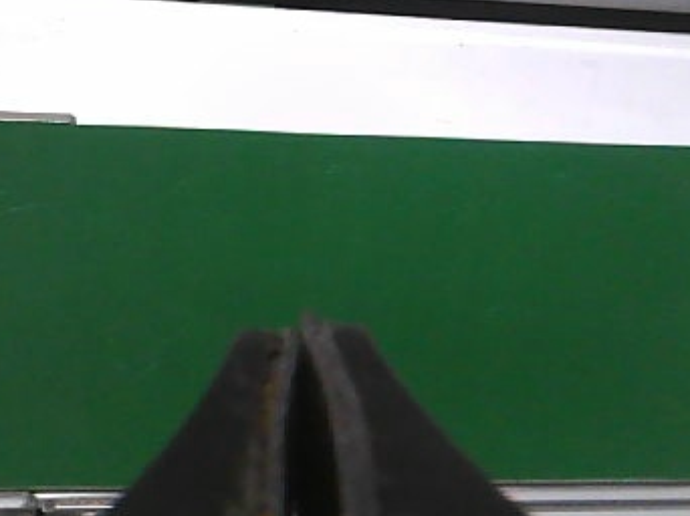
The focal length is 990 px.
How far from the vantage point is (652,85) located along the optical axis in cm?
56.2

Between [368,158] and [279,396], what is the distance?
0.291m

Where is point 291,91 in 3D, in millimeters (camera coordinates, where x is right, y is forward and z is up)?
(-28, 508, 86)

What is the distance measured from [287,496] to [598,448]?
244 mm

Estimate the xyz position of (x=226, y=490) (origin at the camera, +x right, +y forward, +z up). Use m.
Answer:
(-0.009, 0.079, -0.018)

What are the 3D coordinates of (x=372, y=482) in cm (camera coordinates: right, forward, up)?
(0.2, 8.1, -1.8)

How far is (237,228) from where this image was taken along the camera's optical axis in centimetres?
35.0

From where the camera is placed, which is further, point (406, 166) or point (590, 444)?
point (406, 166)

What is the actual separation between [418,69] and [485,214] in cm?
18.5

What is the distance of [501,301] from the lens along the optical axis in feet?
1.143

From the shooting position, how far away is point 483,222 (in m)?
0.371

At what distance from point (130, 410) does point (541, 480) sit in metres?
0.124

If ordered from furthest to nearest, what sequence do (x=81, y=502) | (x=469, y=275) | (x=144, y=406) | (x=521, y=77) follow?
(x=521, y=77)
(x=469, y=275)
(x=144, y=406)
(x=81, y=502)

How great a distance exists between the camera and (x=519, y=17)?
584 millimetres

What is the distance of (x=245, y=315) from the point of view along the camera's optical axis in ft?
1.070

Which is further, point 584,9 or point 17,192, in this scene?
point 584,9

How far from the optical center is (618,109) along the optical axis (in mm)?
543

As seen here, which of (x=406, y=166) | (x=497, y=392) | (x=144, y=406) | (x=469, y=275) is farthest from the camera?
(x=406, y=166)

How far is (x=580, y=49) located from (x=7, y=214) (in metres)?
0.363

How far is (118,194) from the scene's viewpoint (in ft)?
1.150

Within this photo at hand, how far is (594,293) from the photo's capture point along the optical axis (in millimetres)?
358

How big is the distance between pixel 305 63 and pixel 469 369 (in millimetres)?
250
